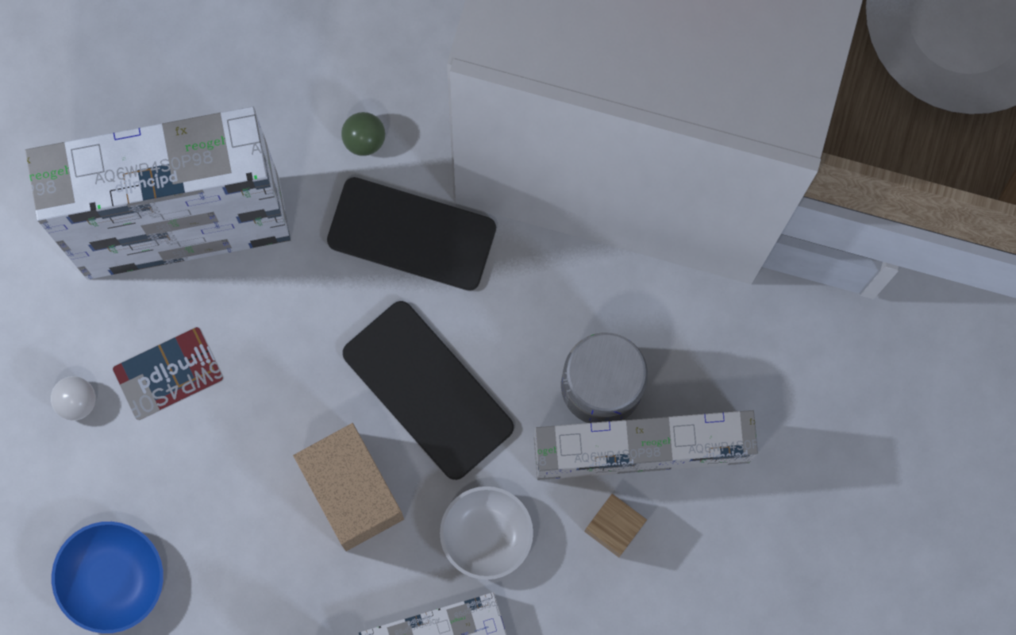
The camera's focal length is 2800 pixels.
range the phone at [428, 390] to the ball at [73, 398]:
31 centimeters.
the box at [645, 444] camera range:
242 centimeters.
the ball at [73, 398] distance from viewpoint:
247 centimeters.
